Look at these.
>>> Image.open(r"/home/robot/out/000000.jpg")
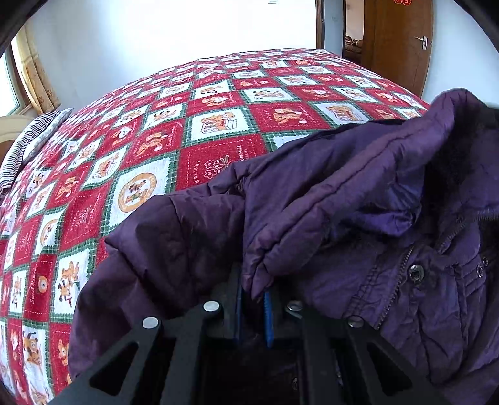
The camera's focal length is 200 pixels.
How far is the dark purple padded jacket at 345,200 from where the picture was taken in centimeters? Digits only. 9
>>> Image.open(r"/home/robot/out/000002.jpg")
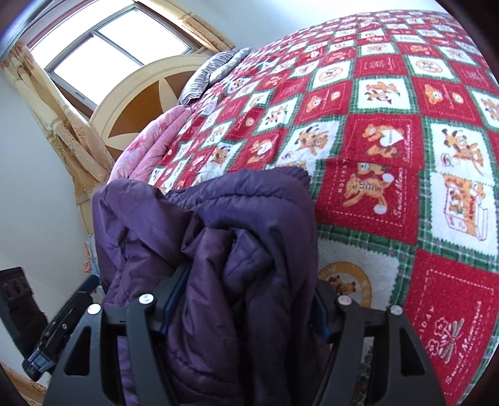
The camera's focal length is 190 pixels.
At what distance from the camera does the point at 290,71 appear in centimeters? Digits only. 38
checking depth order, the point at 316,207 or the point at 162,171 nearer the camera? point at 316,207
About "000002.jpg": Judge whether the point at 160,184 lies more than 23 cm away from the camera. yes
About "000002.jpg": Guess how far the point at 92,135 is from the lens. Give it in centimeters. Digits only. 82
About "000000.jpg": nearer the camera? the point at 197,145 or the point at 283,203 point at 283,203
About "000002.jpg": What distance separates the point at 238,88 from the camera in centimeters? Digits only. 54
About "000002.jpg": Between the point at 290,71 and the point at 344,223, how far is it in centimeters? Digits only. 45
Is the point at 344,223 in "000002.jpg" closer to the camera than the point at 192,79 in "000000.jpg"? yes
